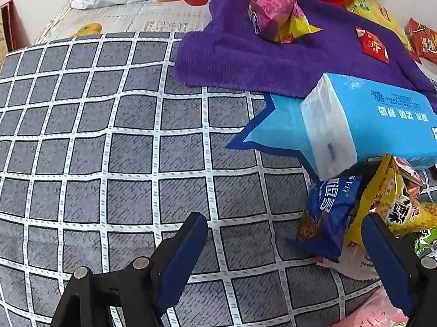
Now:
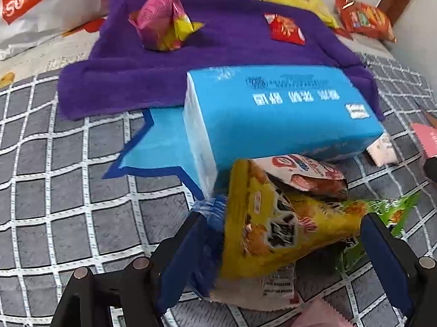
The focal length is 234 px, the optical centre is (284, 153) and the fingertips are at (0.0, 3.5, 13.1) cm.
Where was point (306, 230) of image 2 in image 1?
[414, 214]
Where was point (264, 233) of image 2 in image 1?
[388, 210]
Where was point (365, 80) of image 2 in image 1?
out of view
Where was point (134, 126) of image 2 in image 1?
[256, 106]
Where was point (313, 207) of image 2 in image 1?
[414, 200]
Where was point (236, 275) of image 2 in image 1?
[354, 243]
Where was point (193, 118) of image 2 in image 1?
[325, 112]
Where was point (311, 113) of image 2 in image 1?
[412, 130]
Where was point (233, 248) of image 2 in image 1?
[359, 220]
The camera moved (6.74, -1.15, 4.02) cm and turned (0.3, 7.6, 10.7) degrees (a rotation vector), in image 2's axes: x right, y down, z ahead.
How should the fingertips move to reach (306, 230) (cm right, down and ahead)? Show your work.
Match in image 1: (414, 214)
Lens distortion: too large to triangulate
Estimated depth ~ 11.3 cm
Right of the camera ~ 1.1 cm
Down from the camera ~ 3.9 cm
Offset = (right, down, depth) - fingertips = (1.1, 3.9, 11.3) - (0.0, 3.5, 13.1) = (1.1, 0.4, -1.8) cm
Would the fingertips close on that exact spot? yes
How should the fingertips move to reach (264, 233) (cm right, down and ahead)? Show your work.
Match in image 1: (388, 210)
Lens distortion: too large to triangulate
Estimated depth ~ 11.2 cm
Right of the camera ~ -1.0 cm
Down from the camera ~ 4.0 cm
Offset = (right, down, depth) - fingertips = (-1.0, 4.0, 11.2) - (0.0, 3.5, 13.1) = (-1.0, 0.5, -1.9) cm
Would the fingertips close on that exact spot? yes
